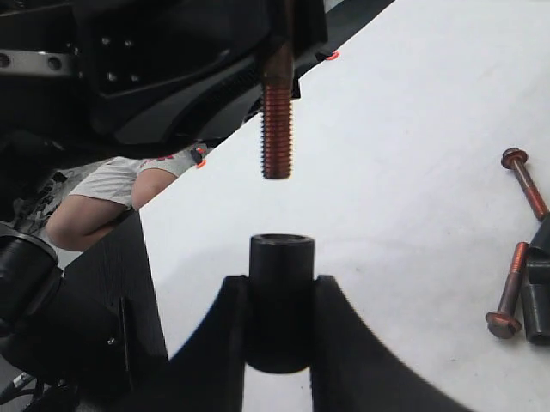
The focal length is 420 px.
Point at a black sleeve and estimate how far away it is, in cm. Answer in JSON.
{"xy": [281, 284], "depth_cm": 10.5}
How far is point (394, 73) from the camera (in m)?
0.585
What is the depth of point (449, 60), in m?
0.533
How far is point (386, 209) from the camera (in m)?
0.413
